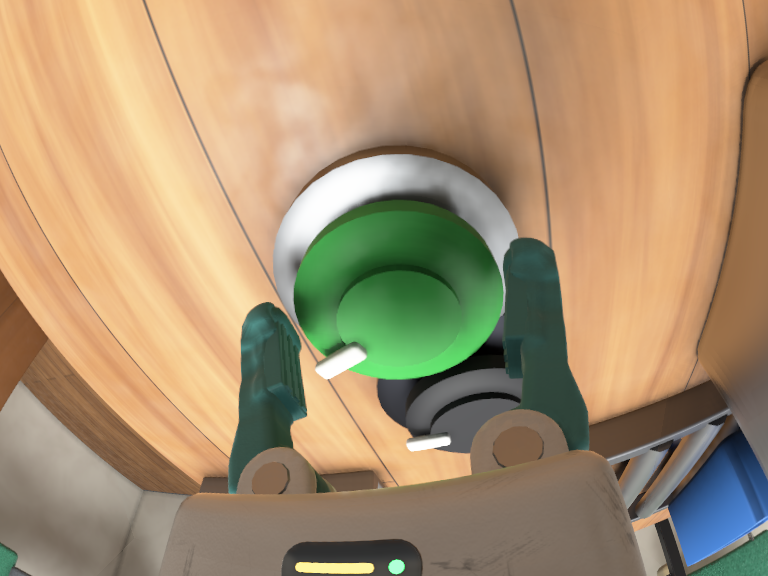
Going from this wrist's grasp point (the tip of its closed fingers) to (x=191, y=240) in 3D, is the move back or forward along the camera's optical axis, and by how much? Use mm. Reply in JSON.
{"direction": "forward", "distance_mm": 33}

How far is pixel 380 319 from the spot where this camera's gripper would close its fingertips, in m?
0.010

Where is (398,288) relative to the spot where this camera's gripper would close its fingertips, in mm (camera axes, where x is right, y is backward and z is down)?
(1, 3, -3)

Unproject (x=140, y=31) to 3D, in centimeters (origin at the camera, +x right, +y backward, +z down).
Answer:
(-9.7, -10.0, -10.2)

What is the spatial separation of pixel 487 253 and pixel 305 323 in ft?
0.232

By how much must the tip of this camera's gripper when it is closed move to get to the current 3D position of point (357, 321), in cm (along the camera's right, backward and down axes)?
(-1.3, -0.5, 0.9)

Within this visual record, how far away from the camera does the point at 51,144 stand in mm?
122

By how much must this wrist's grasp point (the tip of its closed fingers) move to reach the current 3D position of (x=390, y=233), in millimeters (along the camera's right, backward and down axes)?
(-1, 10, -20)

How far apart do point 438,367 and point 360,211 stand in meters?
0.071

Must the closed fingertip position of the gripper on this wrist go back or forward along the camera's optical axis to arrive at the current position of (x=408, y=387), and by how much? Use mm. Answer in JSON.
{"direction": "forward", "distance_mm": 65}

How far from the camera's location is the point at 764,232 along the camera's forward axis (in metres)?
0.114

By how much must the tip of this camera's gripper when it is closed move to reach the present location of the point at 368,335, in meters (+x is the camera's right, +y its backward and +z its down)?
(-0.009, -0.009, 0.014)

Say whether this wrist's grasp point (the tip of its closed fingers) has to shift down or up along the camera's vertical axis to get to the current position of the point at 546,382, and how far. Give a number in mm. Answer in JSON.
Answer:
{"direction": "down", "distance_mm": 17}

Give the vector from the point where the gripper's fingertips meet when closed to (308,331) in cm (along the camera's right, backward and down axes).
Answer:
(-3.2, -1.6, 1.4)

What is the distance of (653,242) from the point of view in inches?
6.03

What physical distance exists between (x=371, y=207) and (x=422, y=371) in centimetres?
7.1

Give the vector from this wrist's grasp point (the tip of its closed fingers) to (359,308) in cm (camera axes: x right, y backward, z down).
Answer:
(-1.2, -0.2, 0.4)

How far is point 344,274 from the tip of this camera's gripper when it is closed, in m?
0.018

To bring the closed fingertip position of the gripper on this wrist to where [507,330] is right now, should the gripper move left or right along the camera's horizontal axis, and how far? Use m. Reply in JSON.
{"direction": "right", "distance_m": 0.026}

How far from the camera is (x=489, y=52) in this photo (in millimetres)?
111
